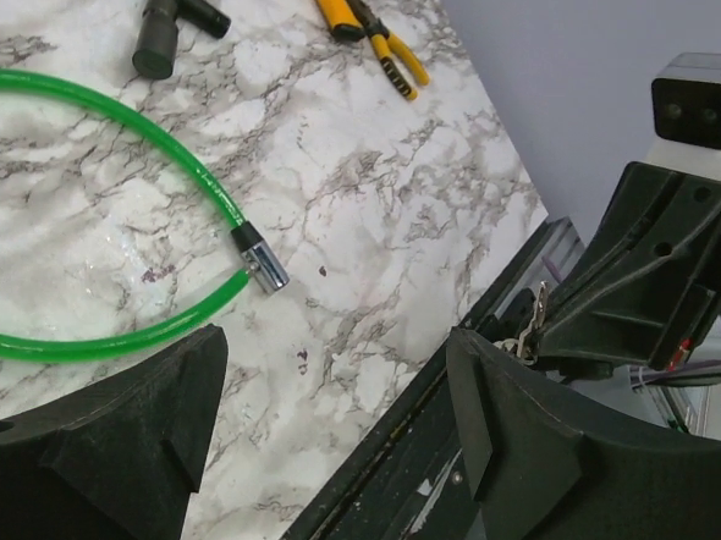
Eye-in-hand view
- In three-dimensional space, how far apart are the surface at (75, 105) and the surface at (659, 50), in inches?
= 26.2
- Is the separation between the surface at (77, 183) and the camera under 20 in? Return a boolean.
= true
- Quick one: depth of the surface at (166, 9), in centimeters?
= 36.6
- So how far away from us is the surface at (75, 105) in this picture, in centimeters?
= 32.7
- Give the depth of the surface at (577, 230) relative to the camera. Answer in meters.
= 0.789
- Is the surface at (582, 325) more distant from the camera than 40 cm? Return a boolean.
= false
